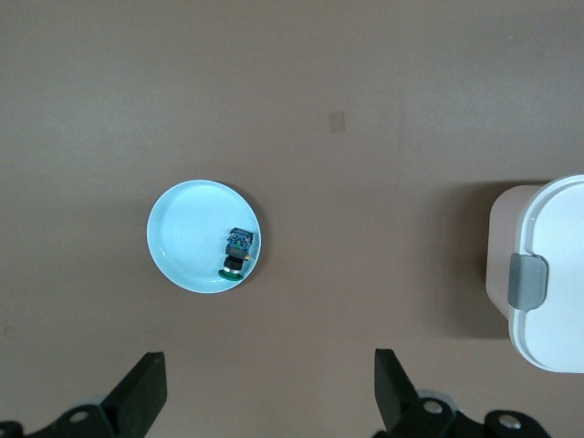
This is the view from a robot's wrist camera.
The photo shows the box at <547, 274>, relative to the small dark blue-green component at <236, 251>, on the right.
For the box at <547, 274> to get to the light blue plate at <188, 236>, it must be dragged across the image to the left.
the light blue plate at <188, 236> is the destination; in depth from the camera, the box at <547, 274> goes farther
